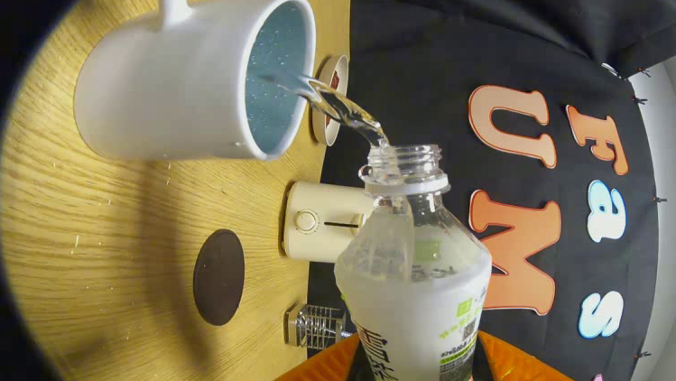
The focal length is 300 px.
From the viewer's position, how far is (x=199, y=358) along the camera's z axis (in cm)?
17.4

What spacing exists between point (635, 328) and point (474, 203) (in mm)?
919

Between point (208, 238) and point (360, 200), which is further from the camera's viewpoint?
point (360, 200)

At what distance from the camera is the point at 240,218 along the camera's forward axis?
28.4cm

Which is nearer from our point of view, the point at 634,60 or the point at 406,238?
the point at 406,238

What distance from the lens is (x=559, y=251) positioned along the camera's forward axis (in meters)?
0.615

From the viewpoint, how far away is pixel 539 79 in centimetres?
79.0

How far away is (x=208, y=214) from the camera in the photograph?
0.223 meters

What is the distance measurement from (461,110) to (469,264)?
775 mm

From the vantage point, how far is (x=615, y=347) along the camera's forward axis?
526mm

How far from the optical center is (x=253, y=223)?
31.4 cm

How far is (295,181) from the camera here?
0.453 m

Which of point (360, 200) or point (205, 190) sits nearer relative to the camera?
point (205, 190)

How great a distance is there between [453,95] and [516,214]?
0.424 meters

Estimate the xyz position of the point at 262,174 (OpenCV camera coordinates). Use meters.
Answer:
(-0.088, -0.021, 0.332)

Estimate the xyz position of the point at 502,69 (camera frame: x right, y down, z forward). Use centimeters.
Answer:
(50.4, -48.0, 79.4)

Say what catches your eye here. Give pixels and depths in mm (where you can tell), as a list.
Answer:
- round dark brown coaster (218, 277): 232 mm
- green-and-white label (416, 308): 80 mm
- cream box (321, 221): 380 mm
- white handled mug (181, 87)
- clear stream (335, 106)
- wooden counter (100, 254)

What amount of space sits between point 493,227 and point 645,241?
76.5 centimetres
